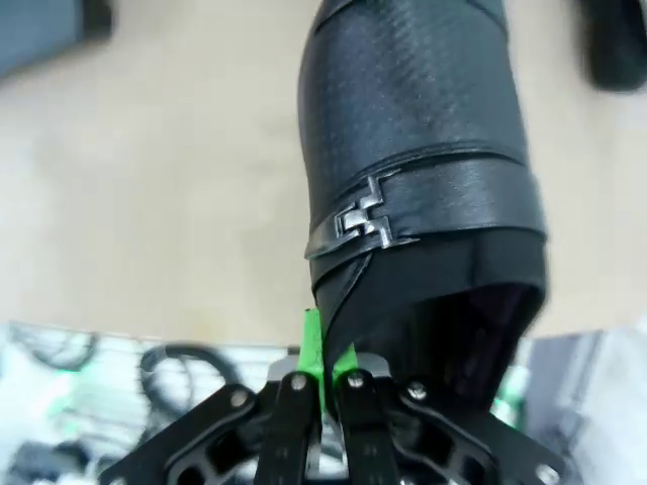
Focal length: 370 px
The shoe located at (414, 153) — depth? Roughly is fine. -> 4 in
Would you say the spot at (94, 47) sits under 6 in away from the camera? -> no
Need depth of the spot at (294, 277) from the camera. Roughly is fine. -> 14 in
How far off is the spot at (147, 232) from whoever took this picture? Roughly is fine. -> 13 in
The spot at (430, 244) — depth? Roughly is fine. -> 4 in
I need the actual distance from the shoe located at (414, 153) to the spot at (430, 244), not the on-screen one. Roughly is fine. -> 1 in
